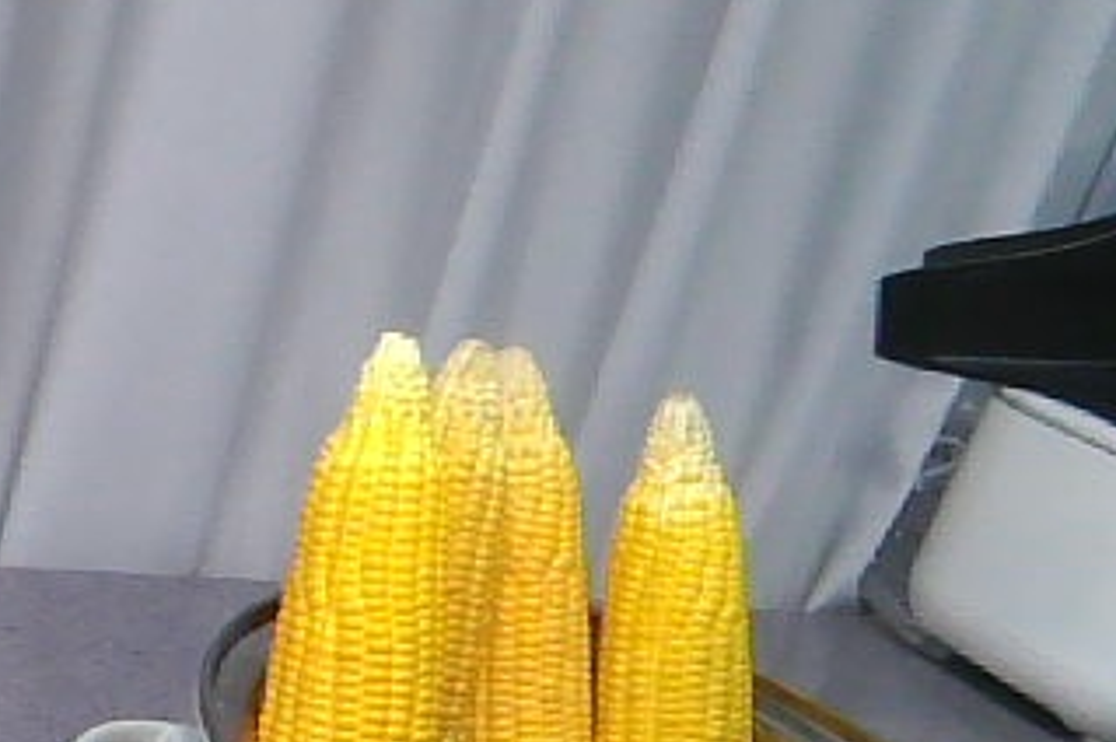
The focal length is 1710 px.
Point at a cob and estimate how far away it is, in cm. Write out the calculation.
Pixel: (676, 607)
Edge pixels: (600, 682), (750, 687)
Size in the image = sqrt((750 - 600)^2 + (687 - 682)^2) = 150 px
Physical size: about 4.7 cm
Distance from the camera = focal length * physical size / size in the image = 1710 * 4.7 / 150 = 53.6 cm
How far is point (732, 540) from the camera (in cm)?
54.2
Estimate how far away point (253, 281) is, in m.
0.81
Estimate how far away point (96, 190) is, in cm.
77.4
